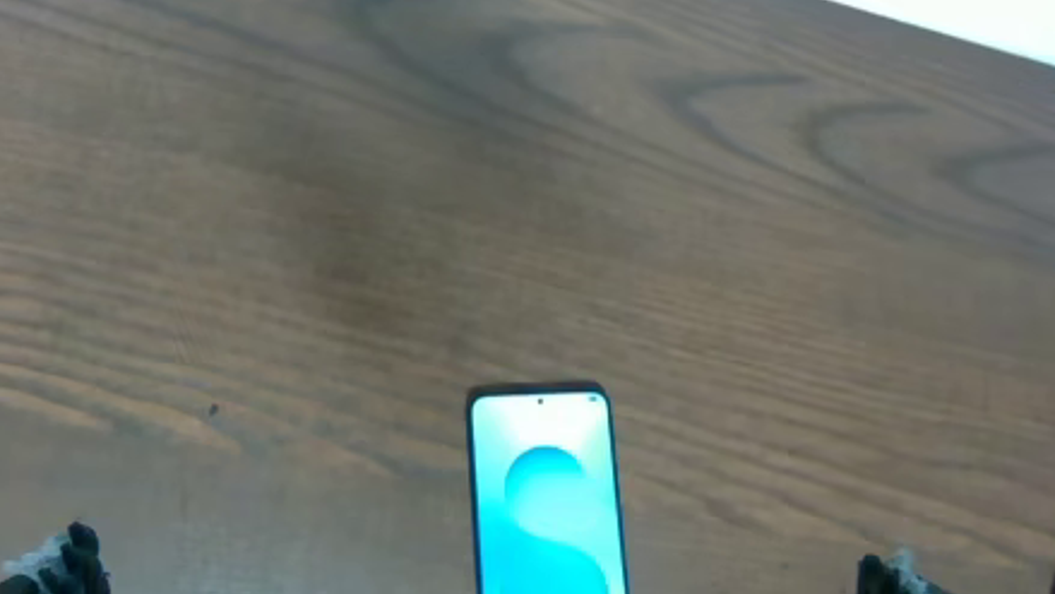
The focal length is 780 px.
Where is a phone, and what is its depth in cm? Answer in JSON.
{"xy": [553, 585], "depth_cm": 38.0}
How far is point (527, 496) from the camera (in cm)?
38.9
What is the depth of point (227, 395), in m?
0.377
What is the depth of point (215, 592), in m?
0.355
